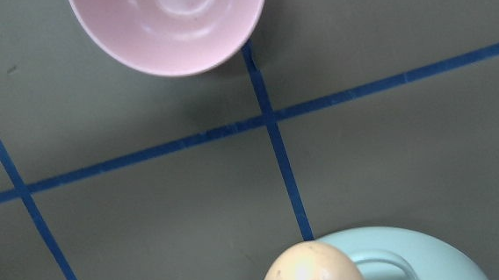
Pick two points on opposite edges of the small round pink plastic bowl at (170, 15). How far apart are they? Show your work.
True span: about 12.3 cm
Opposite edges: (75, 15), (259, 15)
Apparent span = 259 - 75 = 184 px
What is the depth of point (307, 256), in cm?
14.3
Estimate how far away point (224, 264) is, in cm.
39.5
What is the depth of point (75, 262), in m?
0.393
